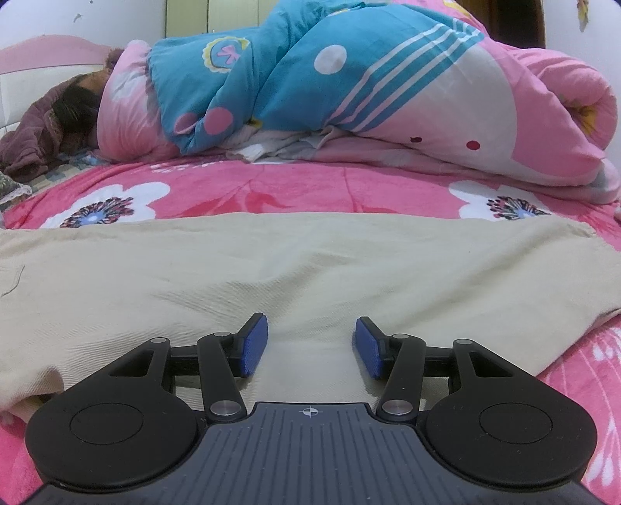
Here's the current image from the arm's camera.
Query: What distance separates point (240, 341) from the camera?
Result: ~10.6 centimeters
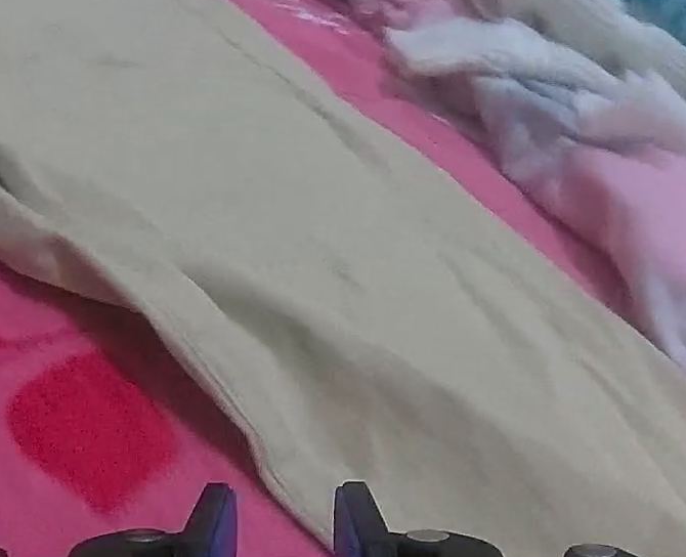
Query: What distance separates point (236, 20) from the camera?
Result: ~43.2 centimeters
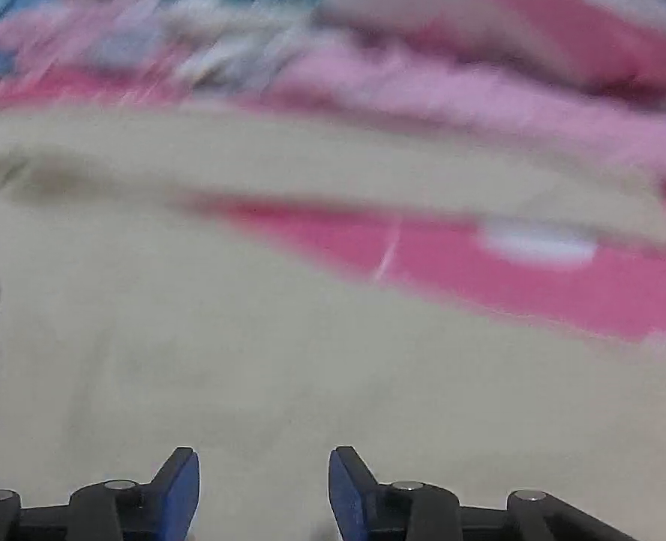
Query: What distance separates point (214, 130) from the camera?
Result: ~57.9 centimeters
